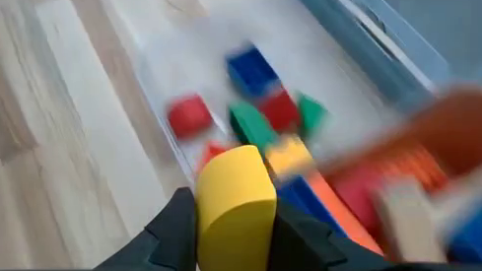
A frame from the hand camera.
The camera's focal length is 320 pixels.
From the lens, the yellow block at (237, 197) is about 8cm away.
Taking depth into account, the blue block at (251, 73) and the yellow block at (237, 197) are 23cm apart.
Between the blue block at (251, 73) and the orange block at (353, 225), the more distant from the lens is the blue block.
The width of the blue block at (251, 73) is 4cm.
